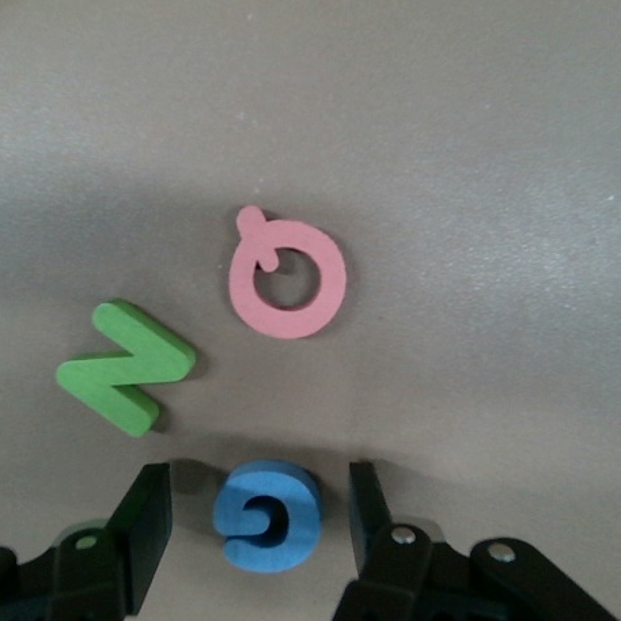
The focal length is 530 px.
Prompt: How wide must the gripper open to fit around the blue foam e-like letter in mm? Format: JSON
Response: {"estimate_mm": 31}

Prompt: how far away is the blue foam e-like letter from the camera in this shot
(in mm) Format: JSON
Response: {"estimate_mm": 155}

